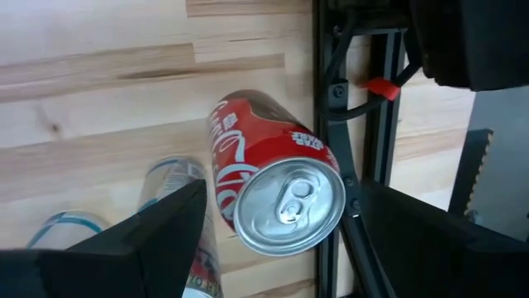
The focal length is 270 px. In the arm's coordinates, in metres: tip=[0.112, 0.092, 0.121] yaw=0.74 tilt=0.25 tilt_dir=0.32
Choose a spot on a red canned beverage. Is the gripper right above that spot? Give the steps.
Red canned beverage: at (277, 186)
Spot straight below the gripper: (281, 179)
Gap right in the image ≈ -0.003 m
Gap up in the image ≈ -0.003 m
Image right, in the arm's axes = (cos(yaw), sin(yaw)) = (cos(0.74), sin(0.74)) = (0.738, 0.674)
Image up, in the arm's axes = (-sin(yaw), cos(yaw)) = (-0.674, 0.738)
Move = gap right × image right + gap up × image up = -0.003 × (0.738, 0.674) + (-0.003) × (-0.674, 0.738) = (0.000, -0.004) m
Goal = tip + move = (0.112, 0.092) + (0.000, -0.004) = (0.112, 0.088) m
Distance to move = √(0.000² + (-0.004)²) = 0.004 m
Lined up (within 0.02 m)? 0.004 < 0.02, so yes
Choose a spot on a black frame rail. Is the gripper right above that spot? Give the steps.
Black frame rail: at (329, 98)
Spot straight below the gripper: (281, 179)
Gap right in the image ≈ 0.068 m
Gap up in the image ≈ 0.004 m
Image right, in the arm's axes = (cos(yaw), sin(yaw)) = (cos(0.74), sin(0.74)) = (0.738, 0.674)
Image up, in the arm's axes = (-sin(yaw), cos(yaw)) = (-0.674, 0.738)
Move = gap right × image right + gap up × image up = 0.068 × (0.738, 0.674) + 0.004 × (-0.674, 0.738) = (0.047, 0.049) m
Goal = tip + move = (0.112, 0.092) + (0.047, 0.049) = (0.159, 0.141) m
Distance to move = √(0.047² + 0.049²) = 0.068 m
Lined up (within 0.02 m)? 0.068 ≥ 0.02, so no
